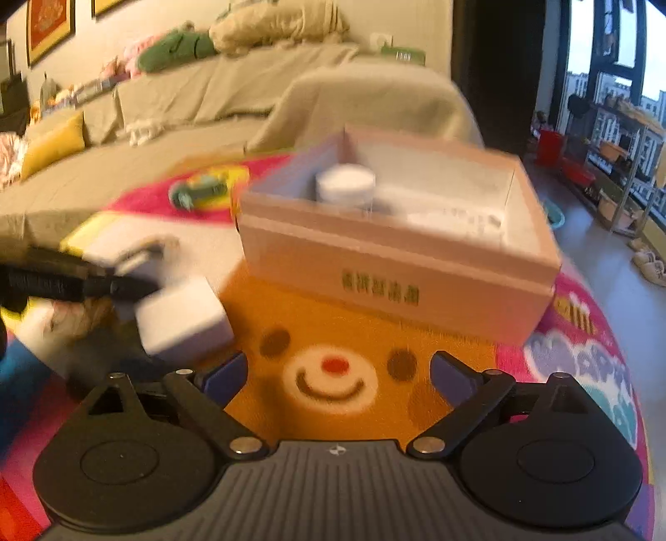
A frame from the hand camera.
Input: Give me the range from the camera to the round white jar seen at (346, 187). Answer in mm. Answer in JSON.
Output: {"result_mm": 253}
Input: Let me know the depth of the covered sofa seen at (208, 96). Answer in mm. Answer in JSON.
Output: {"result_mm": 941}
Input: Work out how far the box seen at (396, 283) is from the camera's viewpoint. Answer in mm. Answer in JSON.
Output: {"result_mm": 177}
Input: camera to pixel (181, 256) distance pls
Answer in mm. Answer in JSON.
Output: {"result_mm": 248}
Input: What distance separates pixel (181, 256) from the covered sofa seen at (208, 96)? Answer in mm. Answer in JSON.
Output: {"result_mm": 1023}
